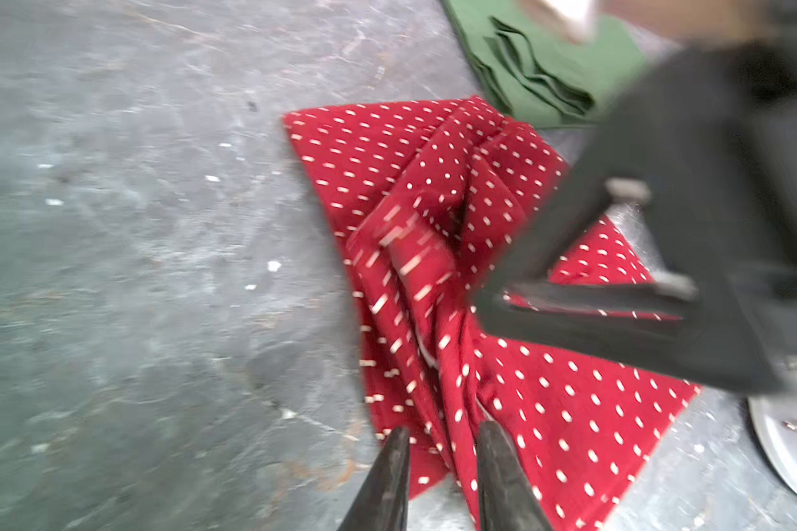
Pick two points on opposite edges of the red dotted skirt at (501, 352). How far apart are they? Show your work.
Actual span: about 29.0 cm
Opposite edges: (353, 104), (604, 523)
Span in pixels = sqrt((604 - 353)^2 + (523 - 104)^2) = 488 px
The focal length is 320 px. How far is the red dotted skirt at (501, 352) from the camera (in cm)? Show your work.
Distance = focal length * actual span / span in pixels = 320 * 29.0 / 488 = 19.0 cm
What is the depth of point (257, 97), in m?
0.245
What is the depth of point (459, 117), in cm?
24.2
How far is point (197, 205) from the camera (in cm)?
19.7
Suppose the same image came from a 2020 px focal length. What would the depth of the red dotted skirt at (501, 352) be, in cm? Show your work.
Distance = focal length * actual span / span in pixels = 2020 * 29.0 / 488 = 120.0 cm
